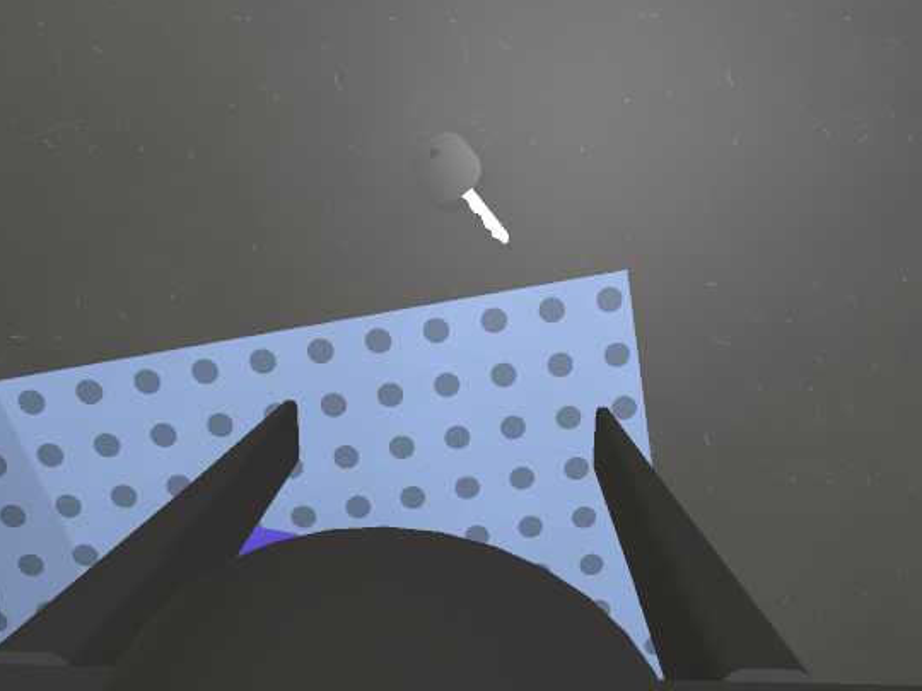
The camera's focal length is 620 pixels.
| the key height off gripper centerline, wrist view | Up 64 mm |
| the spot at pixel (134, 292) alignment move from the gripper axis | Left 141 mm, up 15 mm |
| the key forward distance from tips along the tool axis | 108 mm |
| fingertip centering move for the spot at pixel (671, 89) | Right 86 mm, up 99 mm |
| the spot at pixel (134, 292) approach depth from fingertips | 105 mm |
